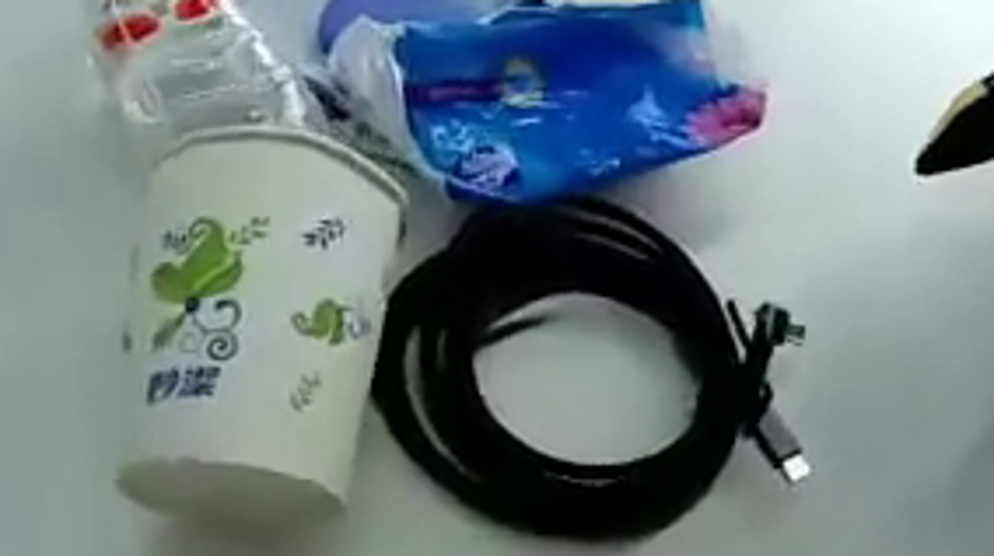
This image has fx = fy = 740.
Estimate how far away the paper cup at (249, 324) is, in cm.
16.7
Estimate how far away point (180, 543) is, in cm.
18.3
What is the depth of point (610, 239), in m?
0.227
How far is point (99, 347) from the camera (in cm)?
21.2
